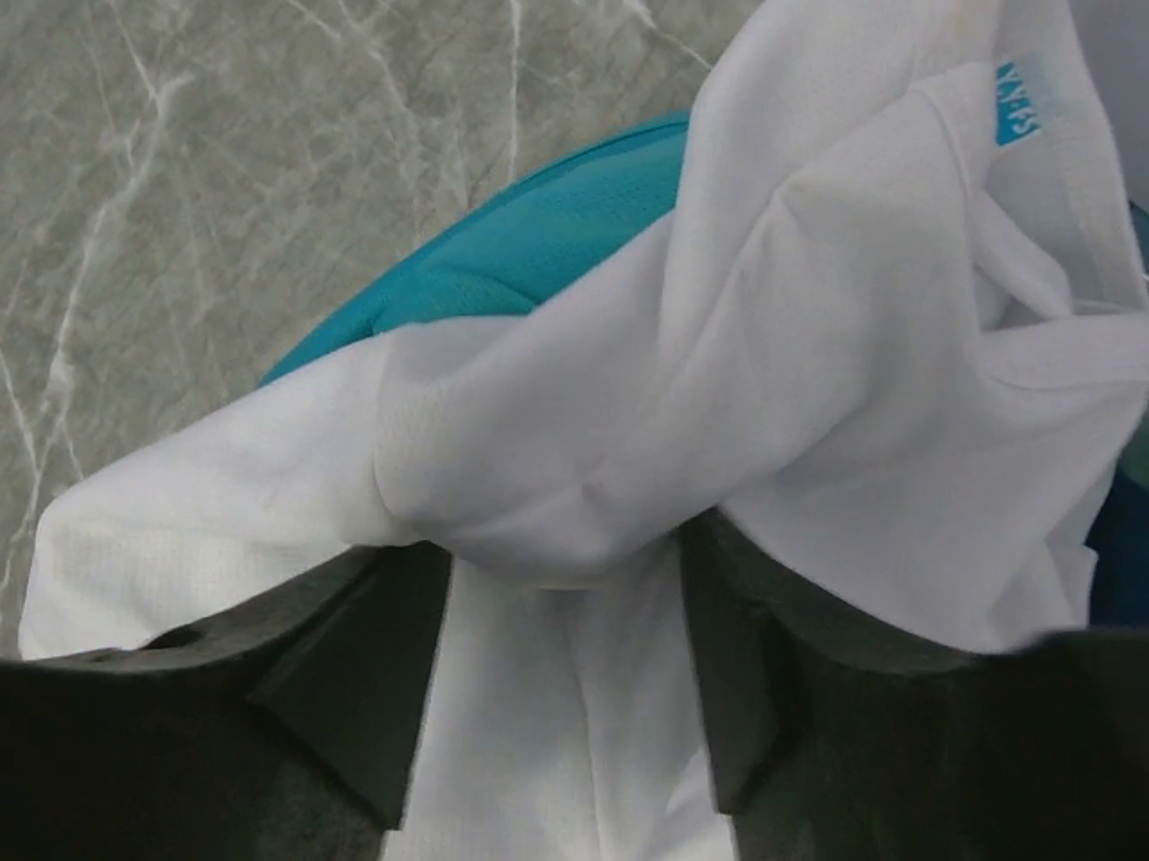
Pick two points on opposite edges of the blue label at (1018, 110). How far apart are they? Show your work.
Real size ~ 1.5 cm
Endpoints: (1018, 70), (1018, 140)
Size in pixels = 140 - 70 = 70 px
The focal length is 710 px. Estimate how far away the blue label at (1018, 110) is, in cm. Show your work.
Distance = focal length * real size / size in pixels = 710 * 1.5 / 70 = 15.2 cm
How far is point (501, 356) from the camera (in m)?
0.121
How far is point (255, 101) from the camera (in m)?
0.320
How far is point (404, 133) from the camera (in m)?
0.312
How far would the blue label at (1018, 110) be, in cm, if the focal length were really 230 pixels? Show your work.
Distance = focal length * real size / size in pixels = 230 * 1.5 / 70 = 4.9 cm
